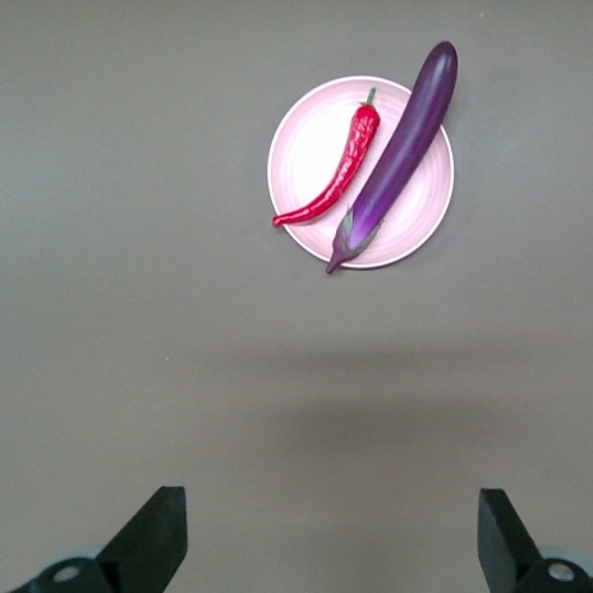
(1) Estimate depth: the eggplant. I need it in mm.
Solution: 489 millimetres
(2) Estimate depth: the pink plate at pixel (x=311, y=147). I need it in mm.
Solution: 539 millimetres
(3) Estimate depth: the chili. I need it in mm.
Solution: 518 millimetres
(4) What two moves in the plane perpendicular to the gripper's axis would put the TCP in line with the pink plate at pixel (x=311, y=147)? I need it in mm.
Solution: left by 50 millimetres; up by 208 millimetres
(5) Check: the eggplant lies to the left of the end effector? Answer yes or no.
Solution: no
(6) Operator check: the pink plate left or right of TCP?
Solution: left
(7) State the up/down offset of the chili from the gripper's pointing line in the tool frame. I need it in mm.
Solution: up by 183 millimetres
